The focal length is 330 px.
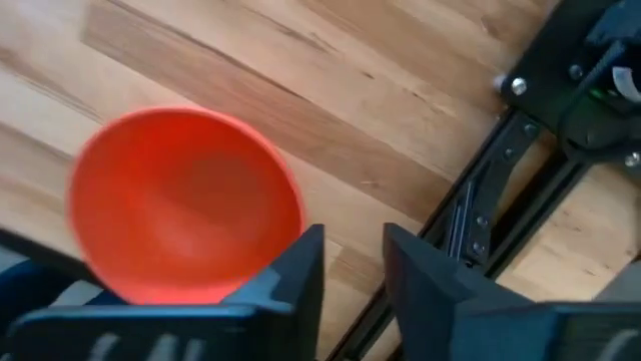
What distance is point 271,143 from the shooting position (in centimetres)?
25.9

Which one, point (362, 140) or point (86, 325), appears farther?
point (362, 140)

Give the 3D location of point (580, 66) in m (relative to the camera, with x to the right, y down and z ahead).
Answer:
(0.167, -0.076, 0.211)

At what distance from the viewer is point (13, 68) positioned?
0.785ft

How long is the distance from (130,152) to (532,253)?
33.2 centimetres

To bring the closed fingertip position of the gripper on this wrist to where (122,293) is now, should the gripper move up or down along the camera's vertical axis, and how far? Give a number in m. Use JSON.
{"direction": "down", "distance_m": 0.057}

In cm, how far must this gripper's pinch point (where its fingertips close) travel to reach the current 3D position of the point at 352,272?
20.0

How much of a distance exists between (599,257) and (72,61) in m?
0.463

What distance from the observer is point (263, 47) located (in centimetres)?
23.6

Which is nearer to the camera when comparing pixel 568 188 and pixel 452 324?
pixel 452 324

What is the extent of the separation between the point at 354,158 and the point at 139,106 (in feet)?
0.562

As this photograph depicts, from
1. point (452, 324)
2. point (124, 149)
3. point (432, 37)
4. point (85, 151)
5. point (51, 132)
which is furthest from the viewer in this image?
point (51, 132)

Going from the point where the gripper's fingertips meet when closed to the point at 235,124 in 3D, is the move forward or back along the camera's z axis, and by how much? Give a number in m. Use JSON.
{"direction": "forward", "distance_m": 0.076}

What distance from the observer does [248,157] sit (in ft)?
0.828

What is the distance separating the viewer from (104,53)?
23.6 centimetres

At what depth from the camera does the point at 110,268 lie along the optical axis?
0.219m

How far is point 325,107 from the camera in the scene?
0.819 ft

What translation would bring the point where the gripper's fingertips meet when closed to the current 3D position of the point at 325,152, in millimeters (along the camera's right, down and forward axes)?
(-12, -42, 152)

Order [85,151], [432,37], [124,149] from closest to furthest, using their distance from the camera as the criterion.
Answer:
[85,151] → [124,149] → [432,37]

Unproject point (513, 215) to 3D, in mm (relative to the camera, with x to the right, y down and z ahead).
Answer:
(149, 26, 259)

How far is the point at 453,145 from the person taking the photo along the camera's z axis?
0.259 m

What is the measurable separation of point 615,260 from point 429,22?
0.269 metres

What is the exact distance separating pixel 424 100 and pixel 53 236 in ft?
1.100

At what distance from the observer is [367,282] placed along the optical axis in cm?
30.2

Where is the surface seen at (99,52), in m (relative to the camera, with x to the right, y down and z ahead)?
(-0.167, -0.095, 0.236)

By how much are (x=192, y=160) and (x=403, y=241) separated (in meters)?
0.206
